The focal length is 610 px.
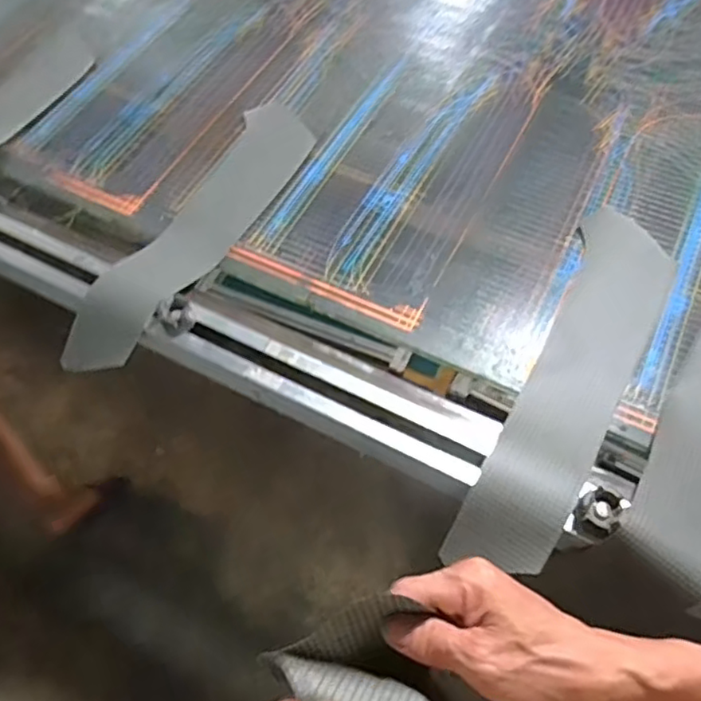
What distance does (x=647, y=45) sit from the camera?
85.8 centimetres

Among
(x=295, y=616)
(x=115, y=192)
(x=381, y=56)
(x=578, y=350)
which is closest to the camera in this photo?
(x=578, y=350)

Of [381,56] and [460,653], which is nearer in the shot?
[460,653]

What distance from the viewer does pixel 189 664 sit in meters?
1.16

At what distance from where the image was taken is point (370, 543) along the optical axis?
1.24 metres

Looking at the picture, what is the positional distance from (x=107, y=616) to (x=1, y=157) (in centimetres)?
86.2

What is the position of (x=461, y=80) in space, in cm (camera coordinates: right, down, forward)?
(15.4, -37.6, 84.3)

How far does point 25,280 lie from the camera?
0.69m

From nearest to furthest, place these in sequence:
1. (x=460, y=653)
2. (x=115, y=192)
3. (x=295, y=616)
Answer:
(x=460, y=653) < (x=115, y=192) < (x=295, y=616)

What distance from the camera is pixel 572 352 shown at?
0.62 meters

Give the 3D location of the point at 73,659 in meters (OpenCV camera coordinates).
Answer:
(-0.522, 0.584, 1.144)

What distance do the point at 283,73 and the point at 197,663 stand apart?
1.05 metres

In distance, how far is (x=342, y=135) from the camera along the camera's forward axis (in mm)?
788

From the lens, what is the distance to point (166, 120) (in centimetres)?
81.4

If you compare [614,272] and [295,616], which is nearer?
[614,272]

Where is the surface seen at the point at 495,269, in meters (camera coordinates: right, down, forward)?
(0.163, -0.091, 0.681)

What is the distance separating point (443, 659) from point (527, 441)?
0.29m

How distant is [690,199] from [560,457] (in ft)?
1.25

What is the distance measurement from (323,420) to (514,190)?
0.38m

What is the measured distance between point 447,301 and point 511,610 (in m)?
0.39

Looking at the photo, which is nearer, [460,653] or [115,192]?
[460,653]

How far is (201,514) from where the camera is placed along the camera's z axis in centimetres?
124.6

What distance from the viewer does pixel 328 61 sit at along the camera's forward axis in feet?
2.83
